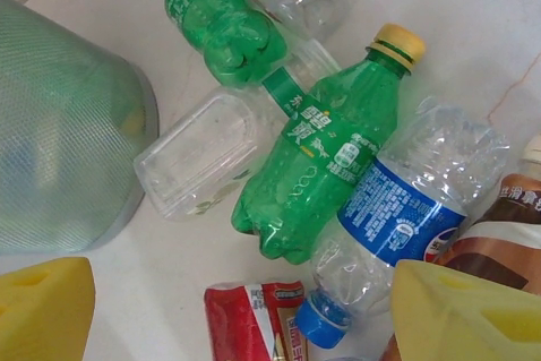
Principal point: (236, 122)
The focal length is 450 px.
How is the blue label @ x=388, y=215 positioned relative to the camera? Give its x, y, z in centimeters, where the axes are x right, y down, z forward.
(7.9, 4.8, 22.9)
